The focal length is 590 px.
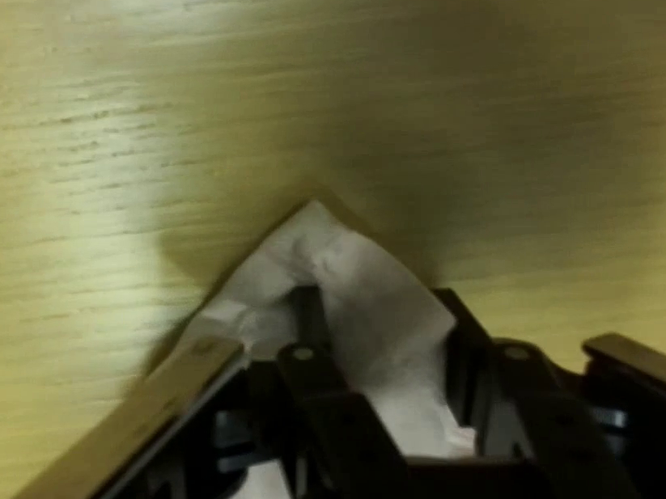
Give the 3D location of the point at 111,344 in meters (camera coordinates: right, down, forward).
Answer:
(-0.065, 0.028, 0.169)

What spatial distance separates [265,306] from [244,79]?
6.1cm

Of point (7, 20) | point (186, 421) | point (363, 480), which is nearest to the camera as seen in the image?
point (363, 480)

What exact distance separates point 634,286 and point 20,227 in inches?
7.22

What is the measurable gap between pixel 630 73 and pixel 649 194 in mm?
36

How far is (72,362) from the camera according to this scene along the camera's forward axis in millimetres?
168

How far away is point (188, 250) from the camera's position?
16.6 cm

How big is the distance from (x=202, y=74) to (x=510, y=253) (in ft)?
0.337

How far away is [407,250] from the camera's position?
177 millimetres

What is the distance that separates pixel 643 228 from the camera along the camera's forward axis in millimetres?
188

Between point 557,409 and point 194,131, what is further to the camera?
point 194,131

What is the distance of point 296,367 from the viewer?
4.73 inches

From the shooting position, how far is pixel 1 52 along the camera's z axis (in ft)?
0.472

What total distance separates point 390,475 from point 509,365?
50 mm

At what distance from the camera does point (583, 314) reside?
0.634 ft

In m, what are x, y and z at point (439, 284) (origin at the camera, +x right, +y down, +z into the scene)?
(0.032, 0.011, 0.182)

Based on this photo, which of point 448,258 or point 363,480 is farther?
point 448,258

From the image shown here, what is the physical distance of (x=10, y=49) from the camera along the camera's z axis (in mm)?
144

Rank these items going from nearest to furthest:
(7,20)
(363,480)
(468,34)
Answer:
(363,480)
(7,20)
(468,34)

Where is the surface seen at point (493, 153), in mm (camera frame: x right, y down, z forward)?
(45, -27, 174)

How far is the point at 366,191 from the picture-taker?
170 mm

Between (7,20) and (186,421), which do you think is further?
(7,20)

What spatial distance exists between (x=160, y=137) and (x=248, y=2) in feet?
0.135
